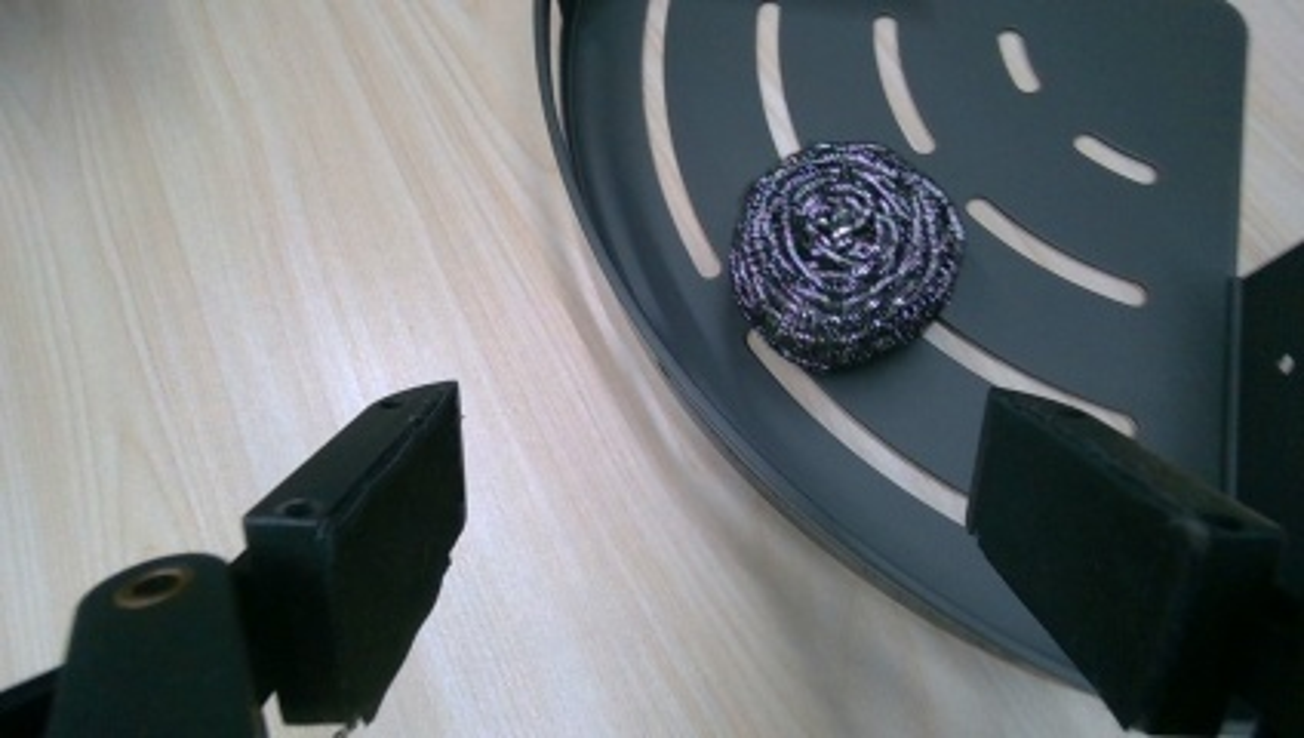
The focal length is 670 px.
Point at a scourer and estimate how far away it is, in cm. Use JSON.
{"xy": [844, 253], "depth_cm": 16.4}
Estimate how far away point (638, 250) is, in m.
0.21
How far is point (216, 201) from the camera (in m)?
0.24
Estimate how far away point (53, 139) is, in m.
0.26
